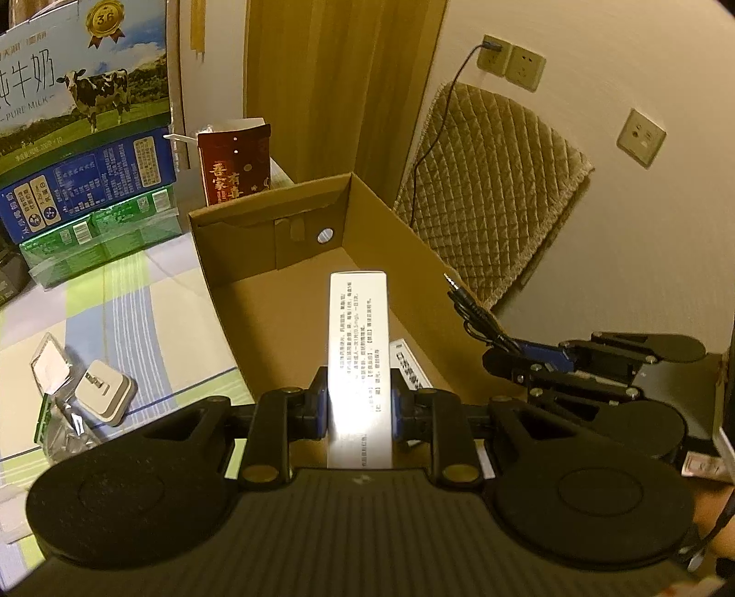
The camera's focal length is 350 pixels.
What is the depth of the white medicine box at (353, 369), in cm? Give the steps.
Actual size: about 2.4 cm
Edge pixels: (327, 369), (390, 369)
Size in pixels = 390 - 327 = 63 px
Distance from the camera = focal length * actual size / size in pixels = 350 * 2.4 / 63 = 13.3 cm
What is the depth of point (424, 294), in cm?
37.0
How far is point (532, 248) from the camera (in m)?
0.648
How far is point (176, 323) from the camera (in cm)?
36.2
